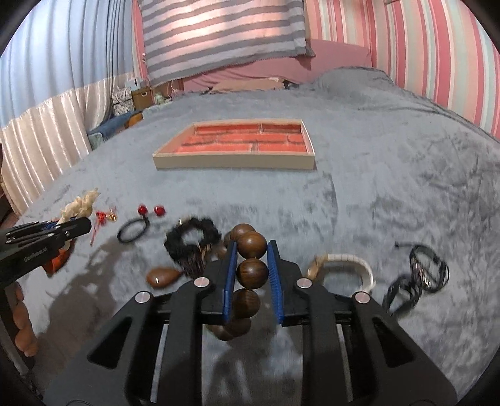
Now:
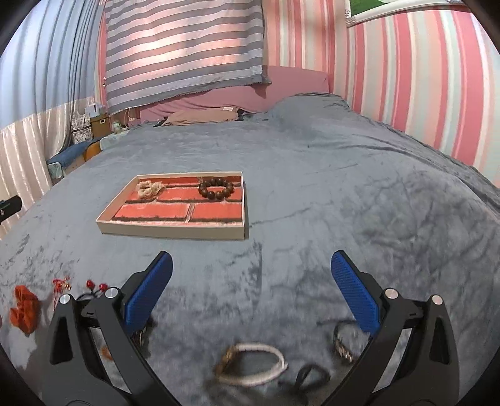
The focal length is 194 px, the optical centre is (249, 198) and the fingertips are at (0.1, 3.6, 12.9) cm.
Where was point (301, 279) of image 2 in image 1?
[373, 203]
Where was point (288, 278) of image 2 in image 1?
[362, 201]
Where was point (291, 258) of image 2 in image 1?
[361, 186]
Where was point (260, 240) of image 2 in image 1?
[329, 172]
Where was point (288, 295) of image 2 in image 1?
[365, 215]
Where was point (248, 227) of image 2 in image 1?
[315, 161]
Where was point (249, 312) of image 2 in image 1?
[329, 228]
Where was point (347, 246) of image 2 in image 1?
[409, 184]
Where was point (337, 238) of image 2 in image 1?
[399, 176]
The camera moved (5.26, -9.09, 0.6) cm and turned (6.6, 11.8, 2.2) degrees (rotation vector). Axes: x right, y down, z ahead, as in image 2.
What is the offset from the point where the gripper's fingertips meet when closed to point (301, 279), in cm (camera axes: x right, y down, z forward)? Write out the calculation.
Match in image 1: (373, 203)
Lens distortion: too large to triangulate
Estimated depth: about 26.9 cm
Right of the camera: about 7.8 cm
Down from the camera: about 12.2 cm
Offset = (right, down, depth) - fingertips = (7.8, 12.2, 26.9) - (0.1, 3.6, 12.9) = (7.7, 8.6, 14.0) cm
Would closing now pinch that exact spot? no
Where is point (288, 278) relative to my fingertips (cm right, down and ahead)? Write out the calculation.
Match in image 1: (362, 201)
Lens distortion: too large to triangulate
Estimated depth: about 27.2 cm
Right of the camera: about 5.8 cm
Down from the camera: about 12.0 cm
Offset = (right, down, depth) - fingertips = (5.8, 12.0, 27.2) - (0.1, 3.6, 12.9) = (5.7, 8.4, 14.3) cm
Would closing now pinch that exact spot? no
